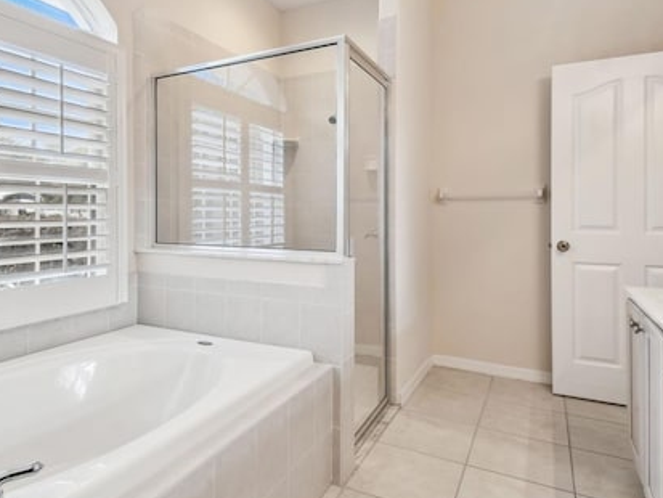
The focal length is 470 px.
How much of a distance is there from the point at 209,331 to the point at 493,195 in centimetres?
200

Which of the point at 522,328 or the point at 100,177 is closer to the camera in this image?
the point at 100,177

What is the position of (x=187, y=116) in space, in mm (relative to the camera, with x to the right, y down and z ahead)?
(-770, -704, 2397)

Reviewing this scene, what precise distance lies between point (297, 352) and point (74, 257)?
40.8 inches

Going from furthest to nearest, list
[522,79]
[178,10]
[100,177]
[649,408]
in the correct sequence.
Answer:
1. [522,79]
2. [178,10]
3. [100,177]
4. [649,408]

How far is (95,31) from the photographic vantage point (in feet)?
6.85

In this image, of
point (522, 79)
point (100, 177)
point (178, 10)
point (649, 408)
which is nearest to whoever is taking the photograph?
point (649, 408)

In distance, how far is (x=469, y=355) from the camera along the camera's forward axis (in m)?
3.28

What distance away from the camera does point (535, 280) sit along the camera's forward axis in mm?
3085

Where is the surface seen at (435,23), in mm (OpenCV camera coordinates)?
(712, -1559, 3199)

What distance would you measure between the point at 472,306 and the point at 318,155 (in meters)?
1.56

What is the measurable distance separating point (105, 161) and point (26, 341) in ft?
2.70

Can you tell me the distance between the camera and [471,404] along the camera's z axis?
9.00 feet

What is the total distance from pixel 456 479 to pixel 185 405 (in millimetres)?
1140

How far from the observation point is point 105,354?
188 cm

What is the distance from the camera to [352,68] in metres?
2.12

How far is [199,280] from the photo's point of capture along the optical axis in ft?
7.15

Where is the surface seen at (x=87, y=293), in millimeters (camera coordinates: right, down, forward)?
(-1083, 194, 2014)

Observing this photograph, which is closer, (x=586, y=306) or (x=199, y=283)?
(x=199, y=283)

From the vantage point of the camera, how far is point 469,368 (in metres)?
3.27

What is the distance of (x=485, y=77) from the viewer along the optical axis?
3091 millimetres

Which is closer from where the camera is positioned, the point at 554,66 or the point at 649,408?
the point at 649,408

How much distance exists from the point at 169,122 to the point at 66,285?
0.96 metres
